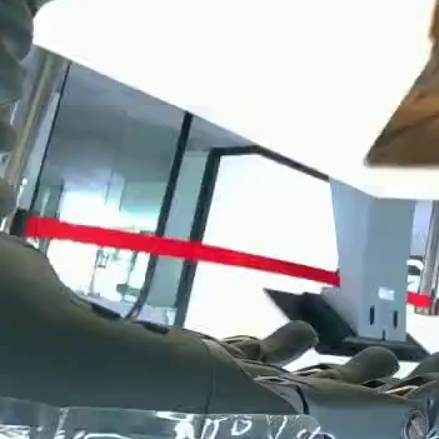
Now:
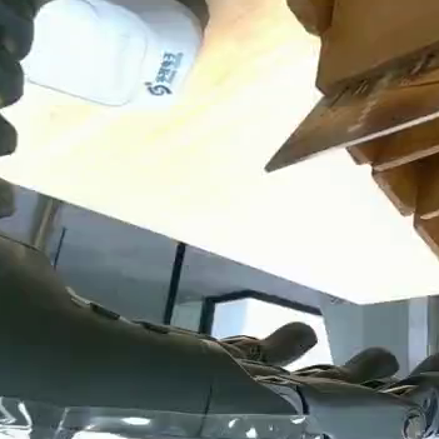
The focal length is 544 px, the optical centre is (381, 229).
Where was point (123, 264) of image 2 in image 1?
[130, 105]
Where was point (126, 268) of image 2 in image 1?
[133, 110]
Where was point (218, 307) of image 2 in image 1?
[223, 160]
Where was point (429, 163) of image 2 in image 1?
out of view
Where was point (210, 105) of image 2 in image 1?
out of view
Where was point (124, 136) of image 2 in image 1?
[149, 6]
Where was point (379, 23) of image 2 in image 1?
out of view
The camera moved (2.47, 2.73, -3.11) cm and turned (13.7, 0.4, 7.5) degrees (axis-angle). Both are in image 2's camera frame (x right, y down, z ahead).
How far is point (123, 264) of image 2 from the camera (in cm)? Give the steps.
In image 1: (130, 105)
Lens distortion: small
With the camera's turn undone = (130, 105) rotated by (-13.7, -0.4, -7.5) degrees = (125, 270)
Shift in y = 270 - 264 = 6 px, too small to triangulate
Depth ≈ 330.6 cm
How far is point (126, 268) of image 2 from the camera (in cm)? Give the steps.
In image 1: (133, 110)
Lens distortion: small
With the camera's turn undone = (133, 110) rotated by (-13.7, -0.4, -7.5) degrees = (128, 274)
Shift in y = 274 - 268 = 6 px, too small to triangulate
Depth ≈ 336.6 cm
